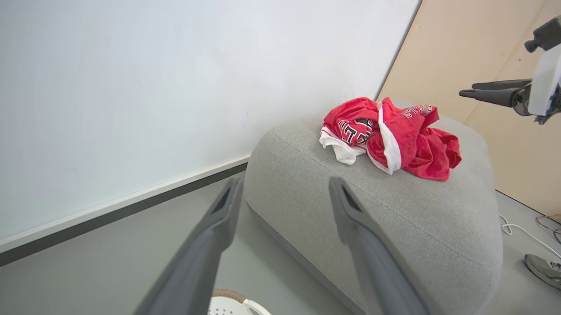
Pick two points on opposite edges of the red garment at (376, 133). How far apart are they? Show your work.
Real span ≈ 27.2 cm
Opposite edges: (324, 124), (459, 148)
Apparent span = √((459 − 324)² + (148 − 124)²) = 137 px
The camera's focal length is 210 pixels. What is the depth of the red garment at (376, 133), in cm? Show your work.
Distance = focal length × real span / apparent span = 210 × 27.2 / 137 = 41.7 cm
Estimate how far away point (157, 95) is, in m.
0.492
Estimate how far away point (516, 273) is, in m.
0.736
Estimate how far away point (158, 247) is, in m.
0.547
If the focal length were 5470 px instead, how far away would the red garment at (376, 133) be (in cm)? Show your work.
Distance = focal length × real span / apparent span = 5470 × 27.2 / 137 = 1086.0 cm
